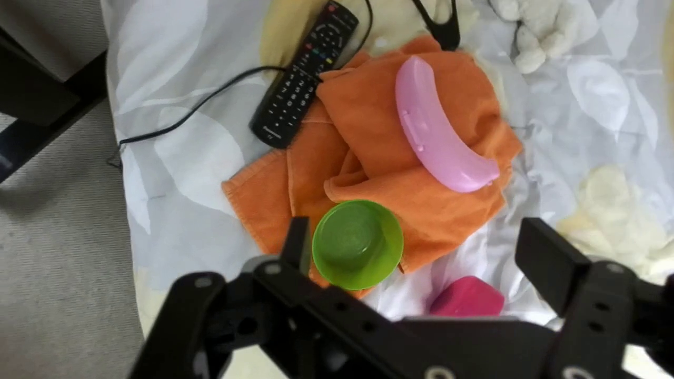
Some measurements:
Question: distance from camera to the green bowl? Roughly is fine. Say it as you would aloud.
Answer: fifty-four centimetres

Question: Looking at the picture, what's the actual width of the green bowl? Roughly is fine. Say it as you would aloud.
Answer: twelve centimetres

